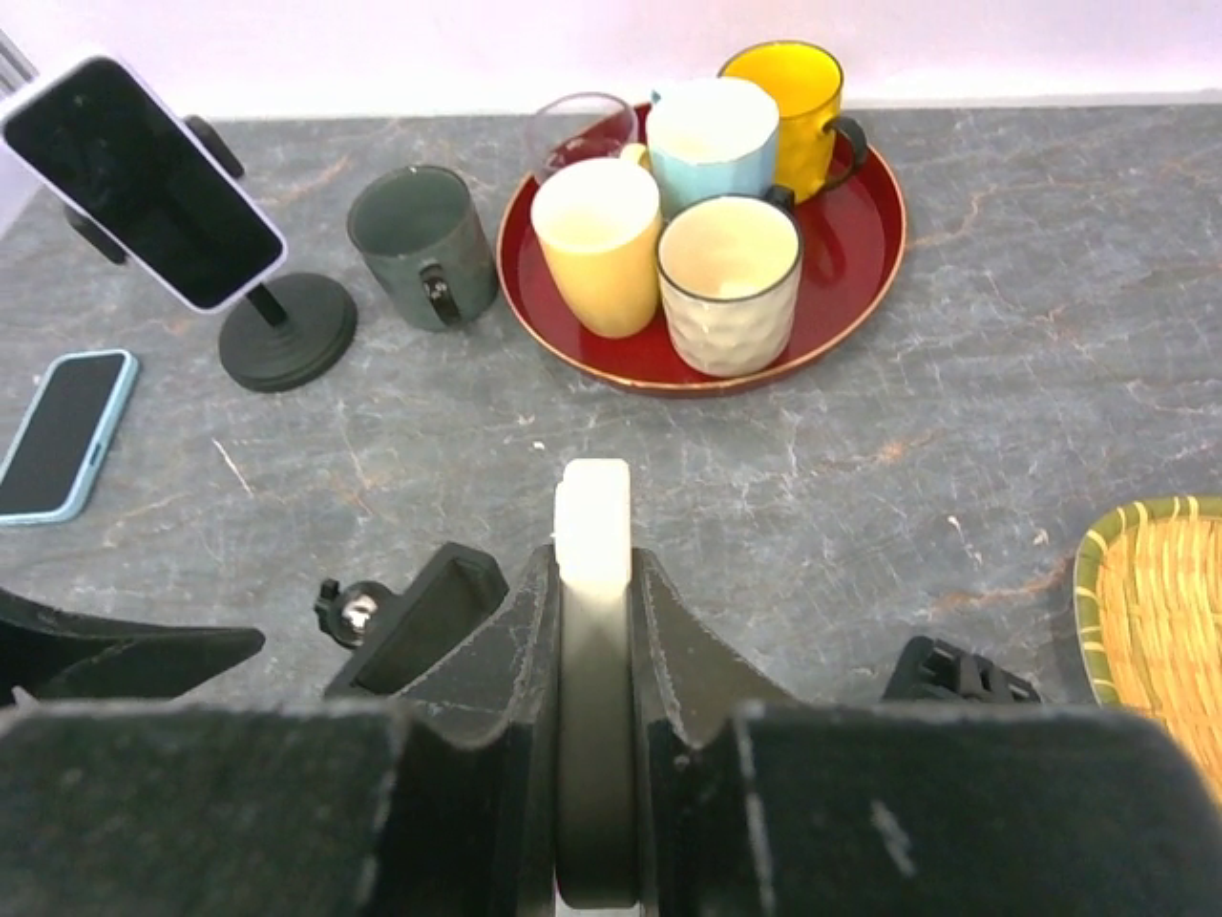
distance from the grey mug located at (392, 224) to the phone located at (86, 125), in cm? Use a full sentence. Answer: Between the grey mug located at (392, 224) and the phone located at (86, 125), the distance is 20.1 cm.
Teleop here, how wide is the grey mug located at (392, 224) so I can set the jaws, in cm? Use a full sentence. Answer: The grey mug located at (392, 224) measures 8.2 cm across.
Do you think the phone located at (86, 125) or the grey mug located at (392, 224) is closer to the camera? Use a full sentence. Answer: Of the phone located at (86, 125) and the grey mug located at (392, 224), the shallower in depth is the phone.
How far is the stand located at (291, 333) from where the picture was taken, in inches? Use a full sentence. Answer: The depth of the stand located at (291, 333) is 22.7 in.
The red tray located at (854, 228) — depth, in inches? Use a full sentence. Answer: The camera sees the red tray located at (854, 228) at a depth of 22.0 in.
